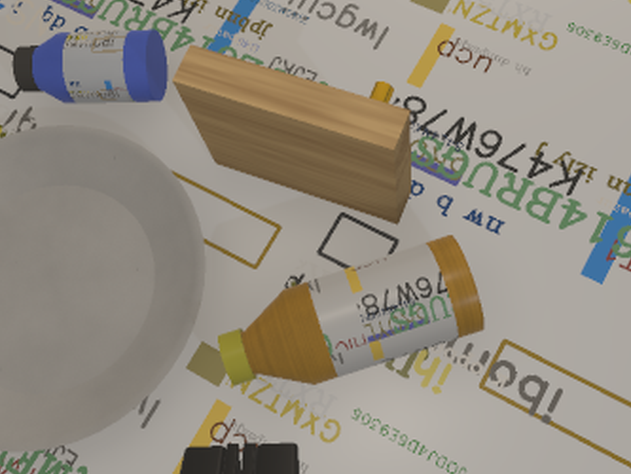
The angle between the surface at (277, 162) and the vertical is 0°.
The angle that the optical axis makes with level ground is 68°.
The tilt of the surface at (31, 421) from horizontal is 25°.
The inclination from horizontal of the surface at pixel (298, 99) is 0°.
